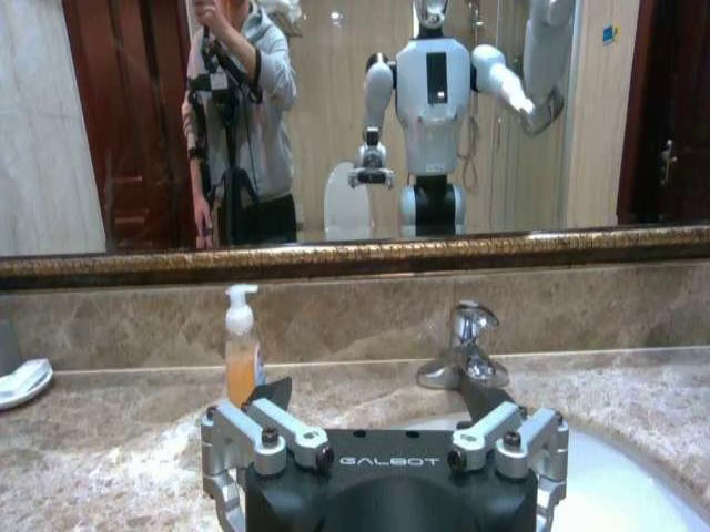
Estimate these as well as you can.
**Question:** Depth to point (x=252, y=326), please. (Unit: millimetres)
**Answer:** 501 millimetres

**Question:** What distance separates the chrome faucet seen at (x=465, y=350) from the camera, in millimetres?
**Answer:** 498 millimetres

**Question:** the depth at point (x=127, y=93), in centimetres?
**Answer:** 164.1 centimetres

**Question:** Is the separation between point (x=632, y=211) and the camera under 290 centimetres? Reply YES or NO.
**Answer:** YES

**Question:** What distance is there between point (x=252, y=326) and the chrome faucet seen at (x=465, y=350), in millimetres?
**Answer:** 294 millimetres

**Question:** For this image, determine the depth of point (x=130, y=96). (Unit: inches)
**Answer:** 64.7 inches

